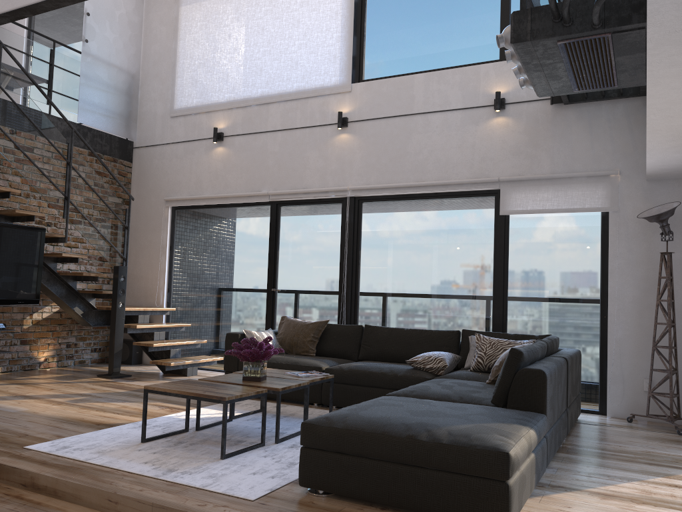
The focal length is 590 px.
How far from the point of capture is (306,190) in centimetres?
663

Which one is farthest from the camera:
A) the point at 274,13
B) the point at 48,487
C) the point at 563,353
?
the point at 274,13

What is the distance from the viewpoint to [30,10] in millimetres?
3685

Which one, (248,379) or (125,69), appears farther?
(125,69)

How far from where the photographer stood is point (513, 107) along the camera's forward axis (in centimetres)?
568

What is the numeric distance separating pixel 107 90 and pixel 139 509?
20.5 feet

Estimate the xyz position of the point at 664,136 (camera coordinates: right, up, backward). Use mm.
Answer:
(2073, 825, -3786)

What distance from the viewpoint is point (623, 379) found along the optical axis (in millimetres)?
5085

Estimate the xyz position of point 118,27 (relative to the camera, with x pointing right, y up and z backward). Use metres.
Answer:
(-2.89, 3.08, -7.66)

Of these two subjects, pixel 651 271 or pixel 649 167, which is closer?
pixel 649 167

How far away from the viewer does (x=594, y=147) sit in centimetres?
532

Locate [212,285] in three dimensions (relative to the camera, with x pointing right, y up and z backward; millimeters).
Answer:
(-1583, -245, -7291)

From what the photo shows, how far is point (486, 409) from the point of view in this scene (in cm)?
320

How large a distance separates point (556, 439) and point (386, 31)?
464cm

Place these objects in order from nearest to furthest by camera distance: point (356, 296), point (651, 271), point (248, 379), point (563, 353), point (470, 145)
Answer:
point (248, 379)
point (563, 353)
point (651, 271)
point (470, 145)
point (356, 296)

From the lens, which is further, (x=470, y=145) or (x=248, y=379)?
(x=470, y=145)

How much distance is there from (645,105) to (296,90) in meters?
3.64

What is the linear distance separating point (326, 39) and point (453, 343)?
12.2ft

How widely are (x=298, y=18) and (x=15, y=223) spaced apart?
393 centimetres

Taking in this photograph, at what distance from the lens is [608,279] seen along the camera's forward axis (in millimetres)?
5194

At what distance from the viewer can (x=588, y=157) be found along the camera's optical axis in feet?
17.5

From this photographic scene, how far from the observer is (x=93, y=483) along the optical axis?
286 cm

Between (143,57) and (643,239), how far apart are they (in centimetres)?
658
